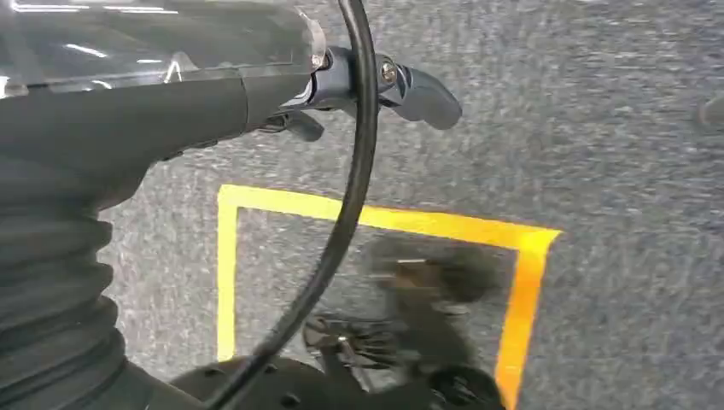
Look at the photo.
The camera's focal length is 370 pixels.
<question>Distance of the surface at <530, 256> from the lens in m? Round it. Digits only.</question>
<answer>0.38</answer>
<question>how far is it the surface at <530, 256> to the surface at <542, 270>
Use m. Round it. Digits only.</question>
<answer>0.02</answer>
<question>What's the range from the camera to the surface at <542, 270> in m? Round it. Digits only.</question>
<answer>0.38</answer>
